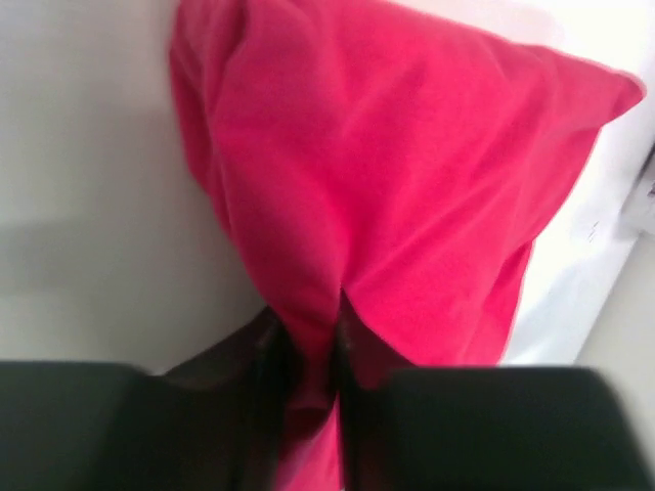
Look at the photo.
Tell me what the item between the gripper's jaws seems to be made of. It seems to be made of soft fabric.
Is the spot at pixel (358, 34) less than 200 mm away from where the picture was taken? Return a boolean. True
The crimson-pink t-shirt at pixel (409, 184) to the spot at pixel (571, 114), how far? 94 mm
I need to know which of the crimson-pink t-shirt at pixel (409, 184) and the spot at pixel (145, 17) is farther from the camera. The crimson-pink t-shirt at pixel (409, 184)
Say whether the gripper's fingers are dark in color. Yes, the gripper's fingers are dark.
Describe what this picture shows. A dark gripper is pinching a bunched-up, bright pinkish-red piece of fabric over a pale surface.
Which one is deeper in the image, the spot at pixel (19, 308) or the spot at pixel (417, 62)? The spot at pixel (417, 62)
